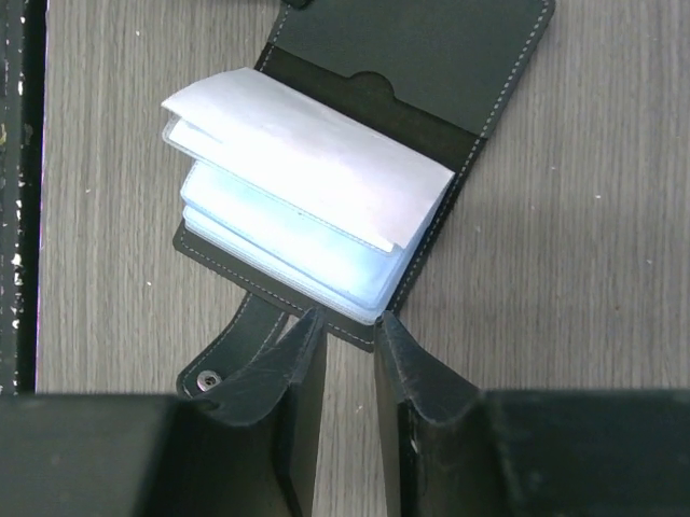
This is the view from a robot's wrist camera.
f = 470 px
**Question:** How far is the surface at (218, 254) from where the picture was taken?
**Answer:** 8.2 inches

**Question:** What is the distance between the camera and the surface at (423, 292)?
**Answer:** 7.7 inches

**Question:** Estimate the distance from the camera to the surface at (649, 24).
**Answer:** 7.1 inches

